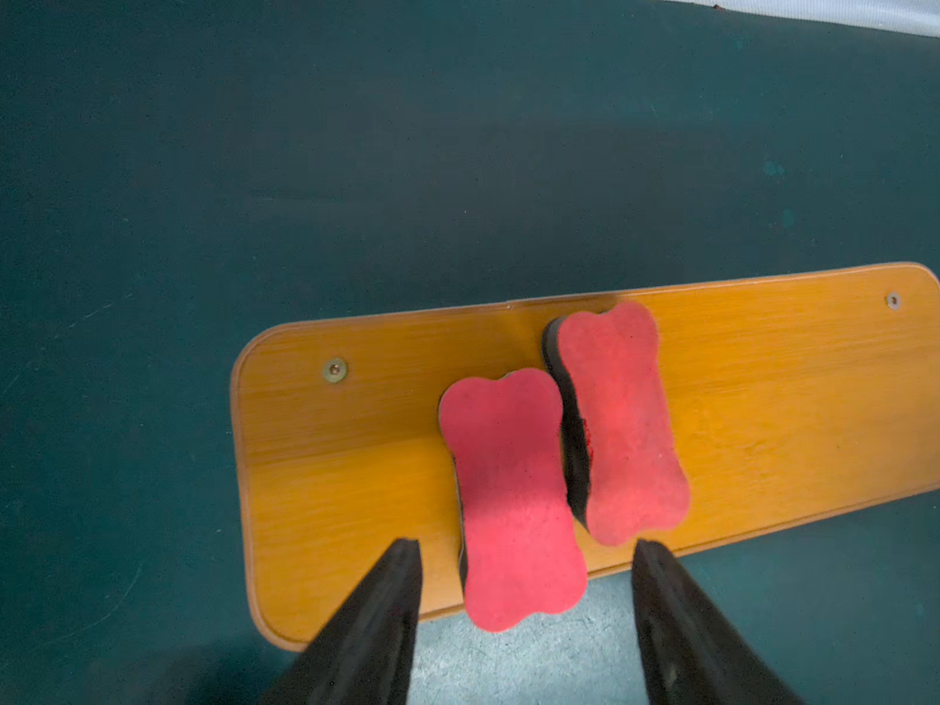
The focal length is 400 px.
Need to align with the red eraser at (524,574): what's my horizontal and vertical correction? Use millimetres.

1mm to the left, then 23mm down

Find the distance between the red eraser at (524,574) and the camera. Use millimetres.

117mm

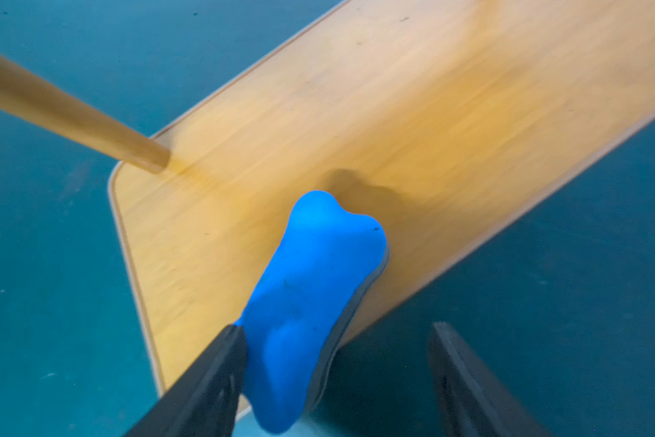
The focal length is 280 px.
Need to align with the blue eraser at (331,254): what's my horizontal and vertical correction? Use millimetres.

3mm to the left, then 23mm up

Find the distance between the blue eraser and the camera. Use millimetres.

99mm

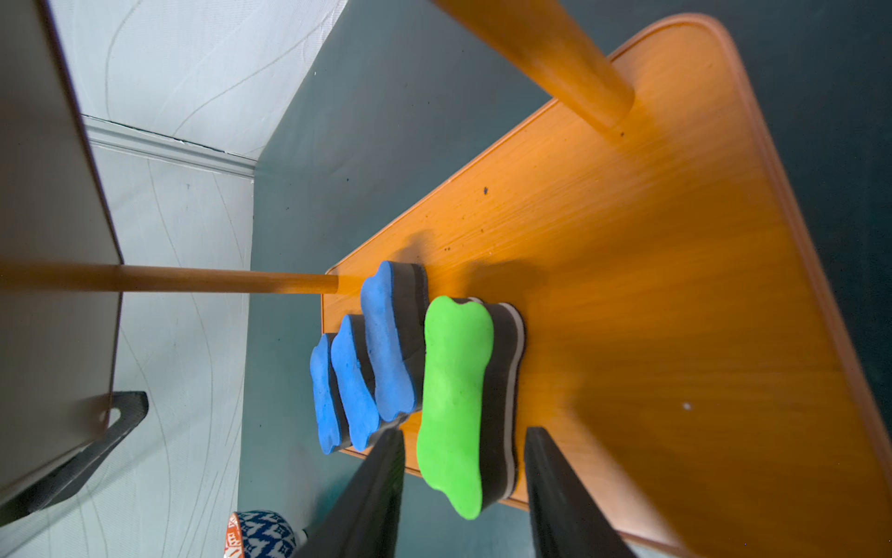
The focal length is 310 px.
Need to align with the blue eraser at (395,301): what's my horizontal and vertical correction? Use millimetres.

34mm to the left, then 6mm up

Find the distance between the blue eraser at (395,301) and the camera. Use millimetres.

157mm

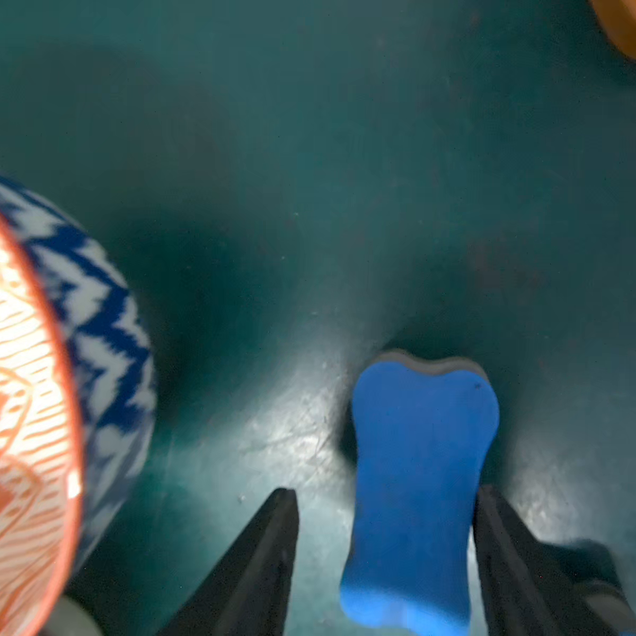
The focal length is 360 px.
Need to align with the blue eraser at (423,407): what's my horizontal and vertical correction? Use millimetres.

8mm to the right, then 26mm up

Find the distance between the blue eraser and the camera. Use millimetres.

93mm

